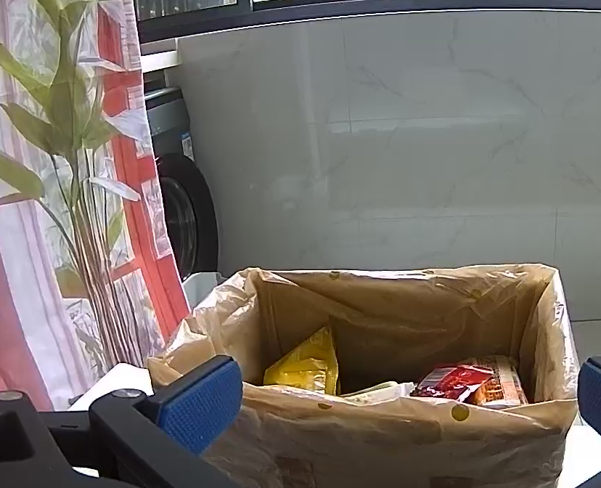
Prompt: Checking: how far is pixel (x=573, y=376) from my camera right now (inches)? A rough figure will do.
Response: 12 in

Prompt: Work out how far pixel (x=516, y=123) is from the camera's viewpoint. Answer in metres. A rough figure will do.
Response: 1.41 m

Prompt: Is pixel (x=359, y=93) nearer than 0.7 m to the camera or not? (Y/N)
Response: N

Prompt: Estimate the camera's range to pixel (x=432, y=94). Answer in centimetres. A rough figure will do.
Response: 144 cm

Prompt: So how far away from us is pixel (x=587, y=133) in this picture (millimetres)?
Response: 1364 mm

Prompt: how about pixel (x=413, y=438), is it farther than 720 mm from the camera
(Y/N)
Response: N

